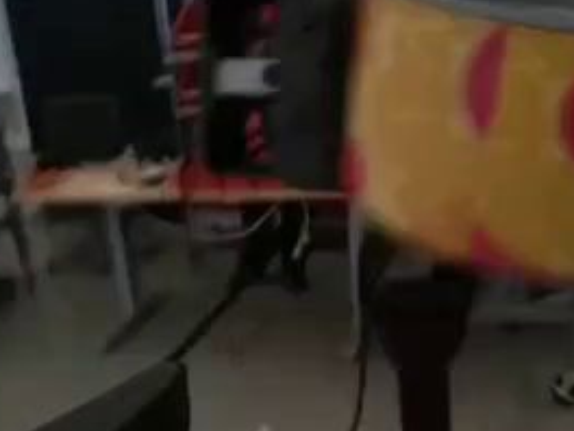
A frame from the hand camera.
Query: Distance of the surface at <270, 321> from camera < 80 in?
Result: No.
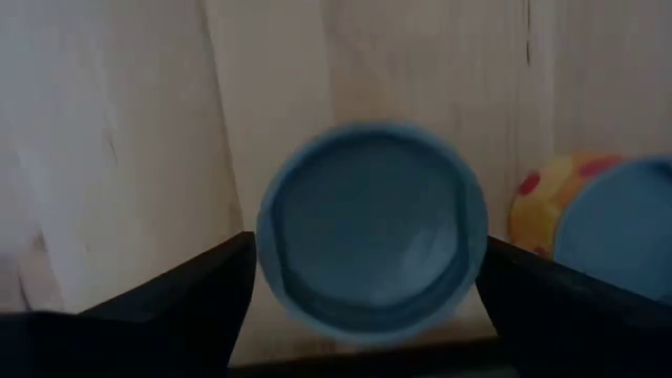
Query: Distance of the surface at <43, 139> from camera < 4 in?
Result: No.
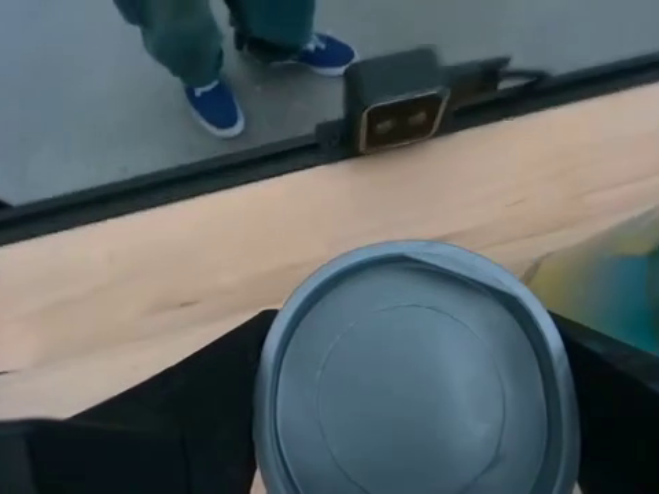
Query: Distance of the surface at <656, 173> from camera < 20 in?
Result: Yes.
